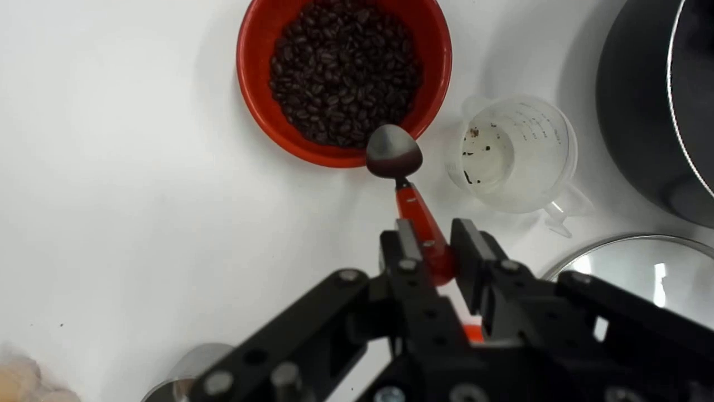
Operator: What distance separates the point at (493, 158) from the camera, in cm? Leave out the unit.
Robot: 36.2
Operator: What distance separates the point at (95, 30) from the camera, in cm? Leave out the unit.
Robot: 35.3
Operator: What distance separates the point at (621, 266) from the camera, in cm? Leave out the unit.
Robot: 37.2
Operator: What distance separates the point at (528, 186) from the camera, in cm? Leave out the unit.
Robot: 32.7
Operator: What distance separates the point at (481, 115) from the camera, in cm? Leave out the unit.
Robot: 35.5
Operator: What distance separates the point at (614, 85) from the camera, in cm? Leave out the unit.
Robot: 31.5
